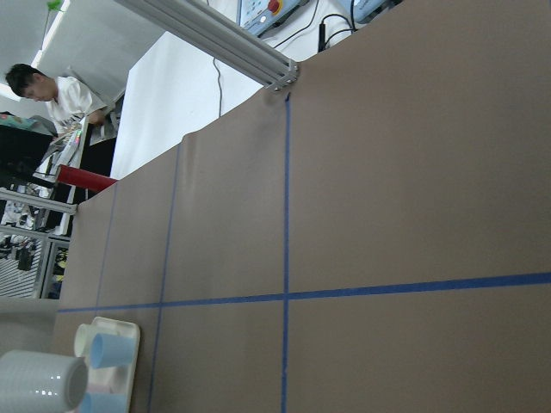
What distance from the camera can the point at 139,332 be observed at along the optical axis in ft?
3.001

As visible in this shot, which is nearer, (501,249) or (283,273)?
(501,249)

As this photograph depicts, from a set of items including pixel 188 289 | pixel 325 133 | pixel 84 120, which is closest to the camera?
pixel 325 133

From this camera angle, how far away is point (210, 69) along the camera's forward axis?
1208 mm

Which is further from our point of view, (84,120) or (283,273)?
(84,120)

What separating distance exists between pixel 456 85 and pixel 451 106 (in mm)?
26

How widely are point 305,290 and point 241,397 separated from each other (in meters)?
0.204

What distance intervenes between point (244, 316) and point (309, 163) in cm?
27.1

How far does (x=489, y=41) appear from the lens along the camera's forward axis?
1.489 ft

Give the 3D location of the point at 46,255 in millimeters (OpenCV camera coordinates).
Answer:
(-1159, 252, 2007)

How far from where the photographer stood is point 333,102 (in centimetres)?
62.0

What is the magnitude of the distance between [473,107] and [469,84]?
3.0 centimetres

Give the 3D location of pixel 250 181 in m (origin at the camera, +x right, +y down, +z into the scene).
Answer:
(-0.047, -0.043, 0.734)

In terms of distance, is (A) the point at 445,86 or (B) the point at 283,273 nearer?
(A) the point at 445,86

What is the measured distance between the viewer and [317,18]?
2.843ft

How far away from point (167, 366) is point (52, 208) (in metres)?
0.985

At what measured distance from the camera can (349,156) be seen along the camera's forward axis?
1.867 ft

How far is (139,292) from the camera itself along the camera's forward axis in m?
0.974

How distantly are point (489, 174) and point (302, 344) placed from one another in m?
0.322

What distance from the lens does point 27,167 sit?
2.218 meters

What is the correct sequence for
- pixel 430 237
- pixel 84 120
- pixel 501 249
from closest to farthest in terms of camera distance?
pixel 501 249 → pixel 430 237 → pixel 84 120

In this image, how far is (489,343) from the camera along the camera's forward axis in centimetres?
38.0

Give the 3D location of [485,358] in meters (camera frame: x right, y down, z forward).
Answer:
(0.200, 0.146, 0.379)
